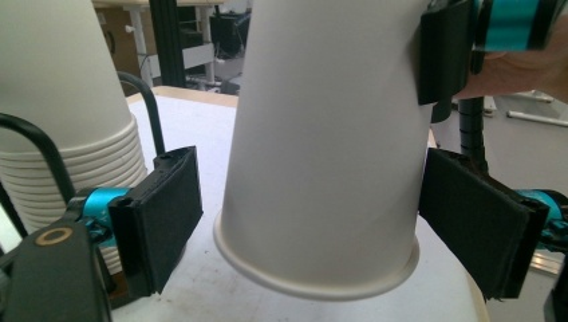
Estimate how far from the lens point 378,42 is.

~0.076 m

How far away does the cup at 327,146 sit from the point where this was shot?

~0.085 m

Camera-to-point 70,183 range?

~0.145 m

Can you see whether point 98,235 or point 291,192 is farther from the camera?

point 291,192

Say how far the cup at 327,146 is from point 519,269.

~0.054 m

